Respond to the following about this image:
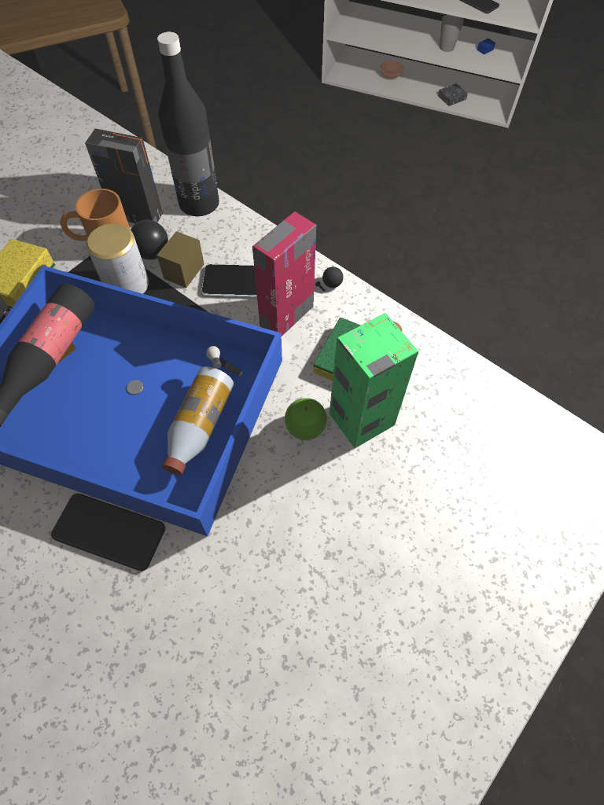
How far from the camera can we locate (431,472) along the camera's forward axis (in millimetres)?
844

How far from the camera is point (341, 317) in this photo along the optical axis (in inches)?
37.13

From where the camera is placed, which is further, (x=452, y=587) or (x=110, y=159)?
(x=110, y=159)

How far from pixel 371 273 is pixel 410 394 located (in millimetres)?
1053

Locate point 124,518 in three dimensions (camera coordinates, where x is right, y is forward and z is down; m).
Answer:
(-0.242, 0.800, 0.158)

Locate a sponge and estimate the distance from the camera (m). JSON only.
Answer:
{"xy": [20, 268], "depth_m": 0.970}

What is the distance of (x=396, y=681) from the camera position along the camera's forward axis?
71.2 centimetres

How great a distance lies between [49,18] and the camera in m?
1.748

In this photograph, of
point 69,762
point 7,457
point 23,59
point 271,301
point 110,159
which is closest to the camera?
point 69,762

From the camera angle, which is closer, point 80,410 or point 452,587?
point 452,587

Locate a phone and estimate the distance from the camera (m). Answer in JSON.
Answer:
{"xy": [108, 531], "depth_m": 0.791}

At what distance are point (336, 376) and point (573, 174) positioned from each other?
1.799m

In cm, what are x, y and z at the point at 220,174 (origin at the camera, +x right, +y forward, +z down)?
(-29.1, 209.4, -81.3)

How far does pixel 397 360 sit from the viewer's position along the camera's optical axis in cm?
69.8

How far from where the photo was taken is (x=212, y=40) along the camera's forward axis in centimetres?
249.3

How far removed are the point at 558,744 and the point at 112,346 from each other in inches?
48.09

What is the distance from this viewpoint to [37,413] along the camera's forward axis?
2.893 ft

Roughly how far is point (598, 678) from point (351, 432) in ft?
3.128

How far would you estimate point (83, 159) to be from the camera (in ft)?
3.802
